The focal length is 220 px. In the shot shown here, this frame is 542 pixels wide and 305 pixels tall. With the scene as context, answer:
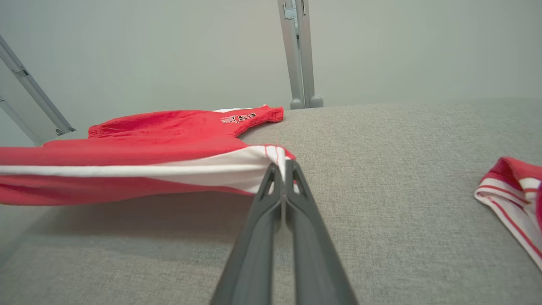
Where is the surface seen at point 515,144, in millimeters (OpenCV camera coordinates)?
(255, -8, 210)

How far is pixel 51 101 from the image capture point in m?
0.824

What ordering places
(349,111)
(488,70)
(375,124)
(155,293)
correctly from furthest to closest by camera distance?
1. (488,70)
2. (349,111)
3. (375,124)
4. (155,293)

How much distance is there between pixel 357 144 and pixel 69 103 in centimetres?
105.8

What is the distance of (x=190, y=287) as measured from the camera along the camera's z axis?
0.160 meters

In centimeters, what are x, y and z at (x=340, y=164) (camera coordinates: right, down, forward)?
(7.3, 1.3, 22.8)

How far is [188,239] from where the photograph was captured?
190mm

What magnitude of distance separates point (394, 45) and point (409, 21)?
61 millimetres

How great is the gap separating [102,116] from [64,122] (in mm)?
196

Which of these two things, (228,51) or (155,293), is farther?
(228,51)

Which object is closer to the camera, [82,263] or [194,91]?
[82,263]

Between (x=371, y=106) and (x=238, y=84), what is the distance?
456 millimetres

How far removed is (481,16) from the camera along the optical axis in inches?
18.73

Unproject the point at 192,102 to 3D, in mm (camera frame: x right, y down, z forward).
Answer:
(-268, -172, 745)

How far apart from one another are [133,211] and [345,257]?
0.211 m

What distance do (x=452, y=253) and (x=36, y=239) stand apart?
0.388 metres

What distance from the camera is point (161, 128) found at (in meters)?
0.324

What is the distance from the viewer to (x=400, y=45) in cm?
54.7

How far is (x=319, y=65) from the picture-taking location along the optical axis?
616mm

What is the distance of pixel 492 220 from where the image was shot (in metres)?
0.154

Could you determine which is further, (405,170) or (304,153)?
(304,153)

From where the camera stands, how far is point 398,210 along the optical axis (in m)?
0.175

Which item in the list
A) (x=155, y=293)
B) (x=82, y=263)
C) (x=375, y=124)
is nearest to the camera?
(x=155, y=293)
